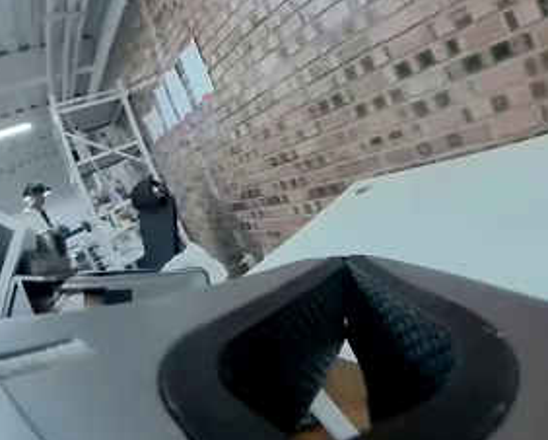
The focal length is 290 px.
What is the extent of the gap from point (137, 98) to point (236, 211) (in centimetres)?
136.0

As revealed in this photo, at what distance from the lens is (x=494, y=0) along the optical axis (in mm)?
402

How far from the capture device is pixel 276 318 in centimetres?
8.5

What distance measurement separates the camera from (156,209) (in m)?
1.603

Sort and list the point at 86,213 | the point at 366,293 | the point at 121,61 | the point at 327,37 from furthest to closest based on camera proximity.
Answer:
the point at 86,213
the point at 121,61
the point at 327,37
the point at 366,293

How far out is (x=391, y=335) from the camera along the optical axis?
0.090m

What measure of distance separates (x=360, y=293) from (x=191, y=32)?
5.199 ft

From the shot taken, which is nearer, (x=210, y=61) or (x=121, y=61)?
(x=210, y=61)

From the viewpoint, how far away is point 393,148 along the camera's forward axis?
2.706ft

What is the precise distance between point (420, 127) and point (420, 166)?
12.5 centimetres

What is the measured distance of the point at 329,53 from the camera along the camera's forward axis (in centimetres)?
80.1

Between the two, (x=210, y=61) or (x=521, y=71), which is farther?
(x=210, y=61)

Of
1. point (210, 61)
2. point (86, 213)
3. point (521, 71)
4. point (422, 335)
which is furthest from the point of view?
point (86, 213)

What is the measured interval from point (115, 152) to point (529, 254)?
2773 mm

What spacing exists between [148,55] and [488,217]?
2124 millimetres

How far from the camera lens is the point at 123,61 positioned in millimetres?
2208

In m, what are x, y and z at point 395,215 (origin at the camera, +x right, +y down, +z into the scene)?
(0.261, -0.001, 0.619)

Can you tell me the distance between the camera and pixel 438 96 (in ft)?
2.077

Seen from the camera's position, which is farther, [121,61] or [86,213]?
[86,213]

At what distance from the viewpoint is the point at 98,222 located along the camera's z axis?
2.368 metres

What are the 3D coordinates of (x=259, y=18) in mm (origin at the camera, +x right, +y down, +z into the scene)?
(-88, -729, 930)

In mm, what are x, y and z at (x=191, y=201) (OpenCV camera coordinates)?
(-612, -121, 2255)

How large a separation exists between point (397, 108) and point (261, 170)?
772mm
